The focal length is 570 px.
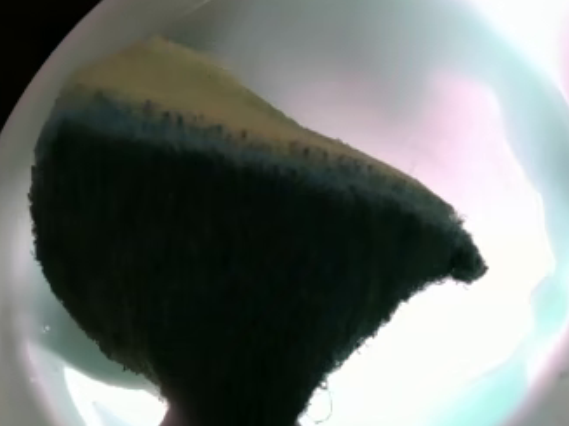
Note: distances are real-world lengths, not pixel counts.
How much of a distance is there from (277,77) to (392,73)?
30 mm

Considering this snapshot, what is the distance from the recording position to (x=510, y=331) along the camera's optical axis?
0.181m

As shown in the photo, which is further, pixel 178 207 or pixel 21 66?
pixel 21 66

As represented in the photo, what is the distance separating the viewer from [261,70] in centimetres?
13.8

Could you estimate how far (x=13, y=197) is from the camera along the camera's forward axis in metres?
0.126

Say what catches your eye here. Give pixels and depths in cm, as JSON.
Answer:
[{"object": "sponge", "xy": [225, 246], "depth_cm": 7.4}]

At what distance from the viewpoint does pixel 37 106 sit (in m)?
0.122

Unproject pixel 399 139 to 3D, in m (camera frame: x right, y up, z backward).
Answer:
(0.030, 0.019, -0.153)

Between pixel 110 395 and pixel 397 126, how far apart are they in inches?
4.13

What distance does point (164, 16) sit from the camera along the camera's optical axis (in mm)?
127

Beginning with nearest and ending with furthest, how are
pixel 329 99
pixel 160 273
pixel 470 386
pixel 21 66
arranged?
pixel 160 273 → pixel 21 66 → pixel 329 99 → pixel 470 386

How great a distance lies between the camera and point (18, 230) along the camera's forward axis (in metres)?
0.129

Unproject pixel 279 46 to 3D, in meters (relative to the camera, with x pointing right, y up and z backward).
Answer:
(-0.002, 0.040, -0.138)

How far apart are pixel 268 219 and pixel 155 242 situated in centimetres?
1.5

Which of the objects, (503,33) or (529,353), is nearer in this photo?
(503,33)

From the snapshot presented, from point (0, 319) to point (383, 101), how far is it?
0.363ft

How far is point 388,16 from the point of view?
5.64 inches

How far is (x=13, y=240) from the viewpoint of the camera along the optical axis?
12.9 centimetres
